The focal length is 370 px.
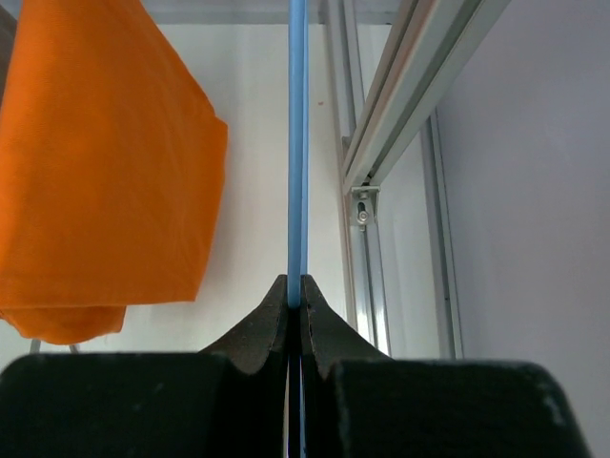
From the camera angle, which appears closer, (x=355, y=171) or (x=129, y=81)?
(x=129, y=81)

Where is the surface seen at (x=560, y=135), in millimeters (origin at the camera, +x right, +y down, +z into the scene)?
(213, -80, 308)

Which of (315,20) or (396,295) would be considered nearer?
(396,295)

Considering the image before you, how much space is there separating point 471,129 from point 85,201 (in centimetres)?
42.1

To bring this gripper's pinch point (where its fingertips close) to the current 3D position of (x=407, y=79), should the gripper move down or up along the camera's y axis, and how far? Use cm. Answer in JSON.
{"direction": "up", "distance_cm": 11.6}

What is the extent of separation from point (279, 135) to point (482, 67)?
0.878 ft

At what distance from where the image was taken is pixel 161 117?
33.8 cm

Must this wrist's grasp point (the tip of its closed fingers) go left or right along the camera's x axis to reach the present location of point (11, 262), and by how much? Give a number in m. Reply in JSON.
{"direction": "left", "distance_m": 0.157}

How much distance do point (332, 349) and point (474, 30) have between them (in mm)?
190

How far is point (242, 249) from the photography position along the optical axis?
1.630 feet

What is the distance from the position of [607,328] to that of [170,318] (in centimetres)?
44.6

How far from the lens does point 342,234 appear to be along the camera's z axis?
500mm

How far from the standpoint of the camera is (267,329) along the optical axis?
9.0 cm

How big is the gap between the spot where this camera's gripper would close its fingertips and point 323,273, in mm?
348

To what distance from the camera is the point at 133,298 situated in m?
0.29

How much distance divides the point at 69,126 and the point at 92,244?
0.254 feet

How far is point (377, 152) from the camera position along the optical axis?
1.140ft

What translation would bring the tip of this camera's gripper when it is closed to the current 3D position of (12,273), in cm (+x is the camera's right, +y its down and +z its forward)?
(-15.6, 0.2, 5.3)

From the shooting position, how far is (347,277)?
1.586 ft

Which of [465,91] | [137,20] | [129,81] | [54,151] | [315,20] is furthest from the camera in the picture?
[315,20]

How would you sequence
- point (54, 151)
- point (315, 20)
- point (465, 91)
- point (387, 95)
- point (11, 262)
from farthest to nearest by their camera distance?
point (315, 20)
point (465, 91)
point (387, 95)
point (54, 151)
point (11, 262)

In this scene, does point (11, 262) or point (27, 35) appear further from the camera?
point (27, 35)

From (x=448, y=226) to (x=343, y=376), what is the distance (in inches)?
20.67

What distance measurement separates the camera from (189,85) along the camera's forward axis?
42.2 centimetres

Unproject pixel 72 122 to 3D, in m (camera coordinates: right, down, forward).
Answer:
(-0.150, -0.071, 0.239)

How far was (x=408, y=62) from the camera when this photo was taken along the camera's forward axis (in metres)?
0.22

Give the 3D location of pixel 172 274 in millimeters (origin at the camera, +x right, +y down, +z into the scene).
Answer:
(-126, 40, 357)
